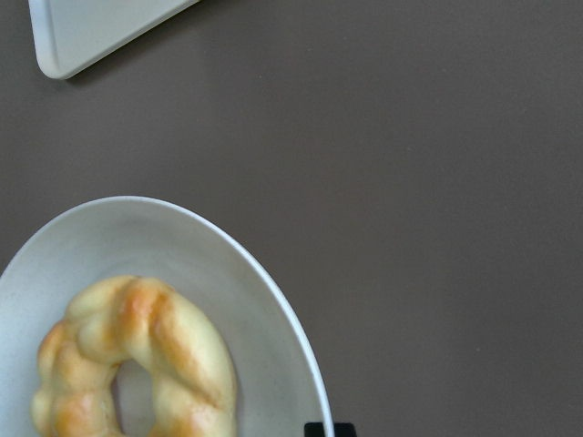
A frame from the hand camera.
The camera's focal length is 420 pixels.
- When you look at this picture and think about how far things are from the camera, which would you say is nearer, point [506, 111] or point [210, 27]? Answer in a sentence.
- Point [506, 111] is the nearer one.
- Tell me how far into the scene point [172, 262] sits, measured from the camera. I need it in centimeters. Tell me briefly.
- Depth: 19.4 centimeters.
- I wonder if point [18, 136] is further away from the camera than point [161, 421]. Write 1 for yes and 0 for no.
- 1
- Need to know the nearer one: point [289, 340] or point [106, 235]. Tell me briefly.
- point [289, 340]
- Straight-line distance, point [18, 136] to point [106, 235] (centimeters)? Tell me briefly.
- Straight line: 32.3 centimeters.
